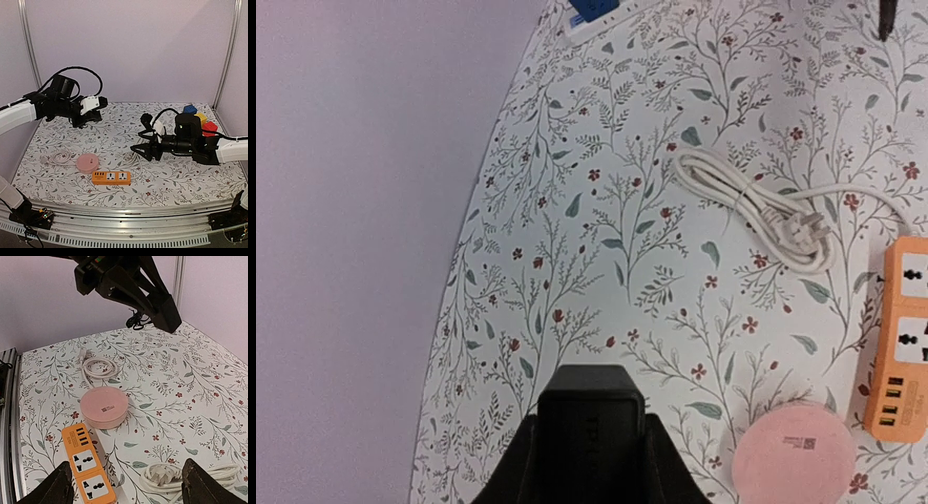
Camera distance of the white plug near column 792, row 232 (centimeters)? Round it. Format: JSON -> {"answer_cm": 25}
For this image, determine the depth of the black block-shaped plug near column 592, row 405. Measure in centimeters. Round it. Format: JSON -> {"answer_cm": 8}
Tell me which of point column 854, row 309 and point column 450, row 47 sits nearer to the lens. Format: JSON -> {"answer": "point column 854, row 309"}
